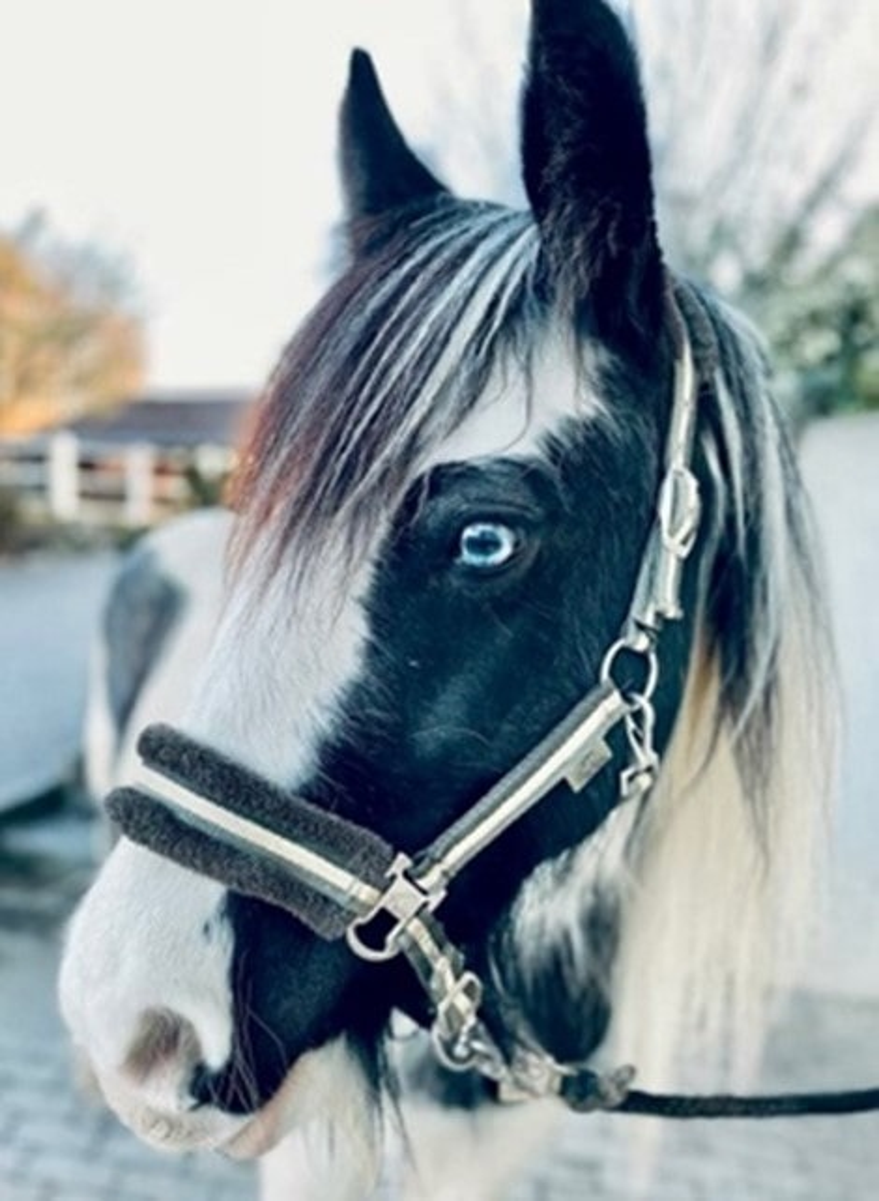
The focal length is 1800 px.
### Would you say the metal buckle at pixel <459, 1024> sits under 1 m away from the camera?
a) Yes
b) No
b)

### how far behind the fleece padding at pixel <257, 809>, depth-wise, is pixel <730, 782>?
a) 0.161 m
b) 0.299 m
b)

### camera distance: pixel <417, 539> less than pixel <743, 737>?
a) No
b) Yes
b)

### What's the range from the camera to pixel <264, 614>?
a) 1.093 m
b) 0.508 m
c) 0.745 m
a)

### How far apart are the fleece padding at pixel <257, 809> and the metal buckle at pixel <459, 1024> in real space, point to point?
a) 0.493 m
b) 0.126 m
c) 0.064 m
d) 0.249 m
d)

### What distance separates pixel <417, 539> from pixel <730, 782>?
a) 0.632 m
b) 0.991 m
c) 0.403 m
c)

